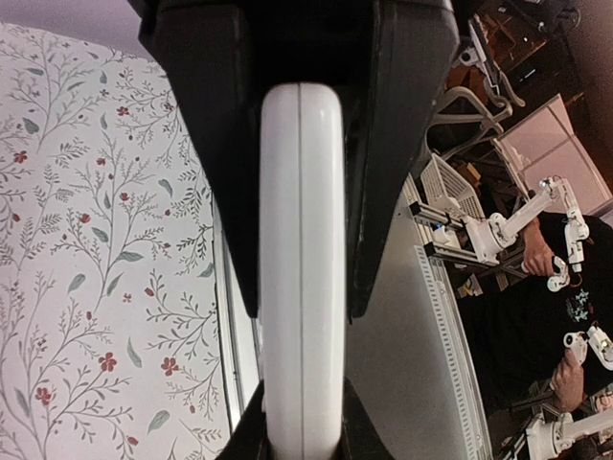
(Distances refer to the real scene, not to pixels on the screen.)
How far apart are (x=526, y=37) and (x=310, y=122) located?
4.54 meters

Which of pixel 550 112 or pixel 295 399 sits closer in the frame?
pixel 295 399

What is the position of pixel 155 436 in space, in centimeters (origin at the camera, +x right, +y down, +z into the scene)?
(-13.9, 19.8, 24.1)

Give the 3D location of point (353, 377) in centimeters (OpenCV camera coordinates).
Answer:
(7.0, 21.2, 41.8)

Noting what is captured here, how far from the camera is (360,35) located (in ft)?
0.22

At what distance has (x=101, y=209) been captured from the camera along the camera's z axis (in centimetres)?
31.6

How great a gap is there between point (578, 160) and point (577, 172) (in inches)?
5.10

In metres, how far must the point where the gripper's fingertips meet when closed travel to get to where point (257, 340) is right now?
0.29

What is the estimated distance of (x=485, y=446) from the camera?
51.7cm

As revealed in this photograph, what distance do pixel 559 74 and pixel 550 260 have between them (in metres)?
3.60

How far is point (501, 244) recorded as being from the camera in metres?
0.85

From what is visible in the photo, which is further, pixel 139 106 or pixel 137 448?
pixel 139 106

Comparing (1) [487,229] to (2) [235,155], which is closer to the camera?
(2) [235,155]

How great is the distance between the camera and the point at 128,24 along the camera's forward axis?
17.16 inches

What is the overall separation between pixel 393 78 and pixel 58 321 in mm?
326

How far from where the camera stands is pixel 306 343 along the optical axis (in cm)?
6.1

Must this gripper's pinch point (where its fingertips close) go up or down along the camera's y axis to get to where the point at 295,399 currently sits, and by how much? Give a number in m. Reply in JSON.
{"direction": "up", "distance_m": 0.017}

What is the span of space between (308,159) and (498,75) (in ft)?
2.20

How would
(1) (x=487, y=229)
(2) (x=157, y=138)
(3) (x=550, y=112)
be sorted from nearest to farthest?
(2) (x=157, y=138)
(1) (x=487, y=229)
(3) (x=550, y=112)

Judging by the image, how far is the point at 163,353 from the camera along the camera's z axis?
290 mm

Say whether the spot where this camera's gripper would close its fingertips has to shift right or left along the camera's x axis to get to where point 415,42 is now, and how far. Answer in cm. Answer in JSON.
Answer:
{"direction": "right", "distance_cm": 2.4}

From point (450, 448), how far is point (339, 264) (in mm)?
617

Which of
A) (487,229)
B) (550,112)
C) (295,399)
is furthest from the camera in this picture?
(550,112)

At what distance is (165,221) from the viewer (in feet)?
1.19

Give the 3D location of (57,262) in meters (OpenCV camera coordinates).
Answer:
(-0.244, 0.037, 0.261)

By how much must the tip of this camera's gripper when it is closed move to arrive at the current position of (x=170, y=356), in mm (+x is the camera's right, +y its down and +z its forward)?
(-135, 79, 200)

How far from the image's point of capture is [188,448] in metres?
0.25
